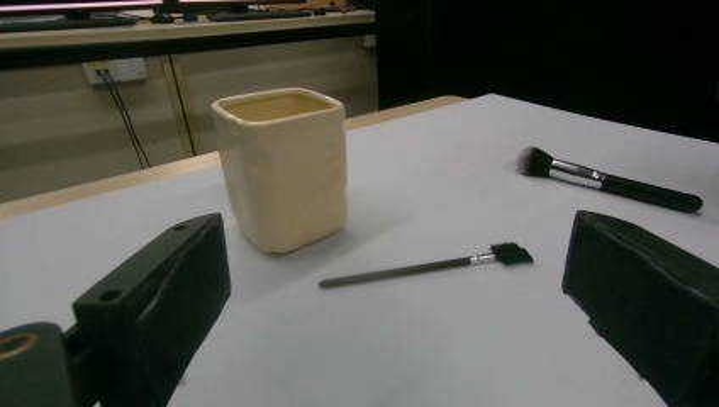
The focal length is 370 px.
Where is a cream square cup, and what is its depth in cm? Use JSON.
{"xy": [280, 168], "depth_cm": 24.8}
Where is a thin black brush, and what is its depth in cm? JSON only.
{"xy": [424, 268], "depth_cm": 27.4}
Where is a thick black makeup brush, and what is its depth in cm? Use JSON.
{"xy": [606, 178], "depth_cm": 36.9}
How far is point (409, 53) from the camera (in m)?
1.457
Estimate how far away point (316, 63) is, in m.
1.670
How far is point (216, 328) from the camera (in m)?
0.229
